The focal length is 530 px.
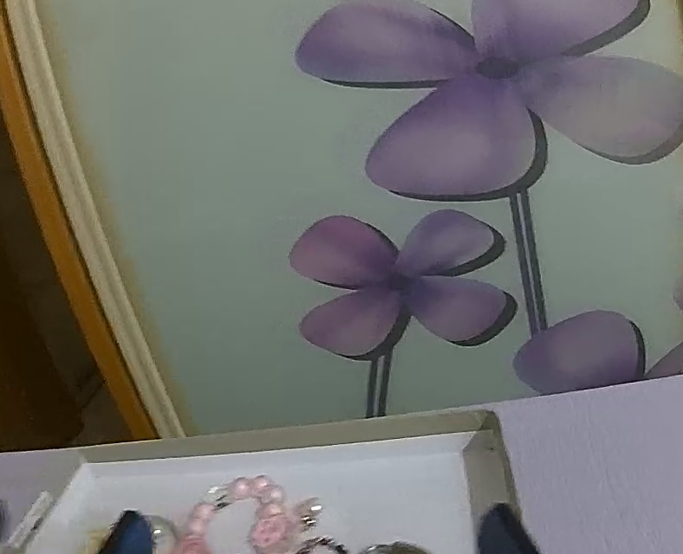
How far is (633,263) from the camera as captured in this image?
2.072 ft

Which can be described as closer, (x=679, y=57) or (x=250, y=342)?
(x=679, y=57)

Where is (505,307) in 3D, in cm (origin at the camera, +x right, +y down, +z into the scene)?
(21.4, 3.5, 67.5)

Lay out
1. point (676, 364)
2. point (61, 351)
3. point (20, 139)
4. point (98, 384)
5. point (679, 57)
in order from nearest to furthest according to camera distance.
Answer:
point (679, 57)
point (20, 139)
point (676, 364)
point (61, 351)
point (98, 384)

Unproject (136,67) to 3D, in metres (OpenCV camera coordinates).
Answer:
(-0.246, -0.270, 0.597)

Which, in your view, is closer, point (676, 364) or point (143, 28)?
point (143, 28)

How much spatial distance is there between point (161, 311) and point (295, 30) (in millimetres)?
417

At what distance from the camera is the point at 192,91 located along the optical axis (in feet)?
1.988

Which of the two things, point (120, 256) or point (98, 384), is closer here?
point (120, 256)

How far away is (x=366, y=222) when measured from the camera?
2.140 ft

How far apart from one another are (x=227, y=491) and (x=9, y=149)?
2.142m

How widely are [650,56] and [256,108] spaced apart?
1.575ft

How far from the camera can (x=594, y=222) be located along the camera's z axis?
0.620 meters

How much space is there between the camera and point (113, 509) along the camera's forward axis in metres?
0.311

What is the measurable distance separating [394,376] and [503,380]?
15.3 cm

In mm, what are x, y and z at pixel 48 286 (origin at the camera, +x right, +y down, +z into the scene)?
(-1193, -4, 1970)

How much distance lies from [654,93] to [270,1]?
462 millimetres

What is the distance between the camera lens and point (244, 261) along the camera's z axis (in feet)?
2.246

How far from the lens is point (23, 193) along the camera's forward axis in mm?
1919

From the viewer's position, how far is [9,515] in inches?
12.78

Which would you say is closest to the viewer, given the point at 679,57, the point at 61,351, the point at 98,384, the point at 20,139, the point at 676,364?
the point at 679,57

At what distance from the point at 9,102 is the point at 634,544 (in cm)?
79.2

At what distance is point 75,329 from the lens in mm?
2101
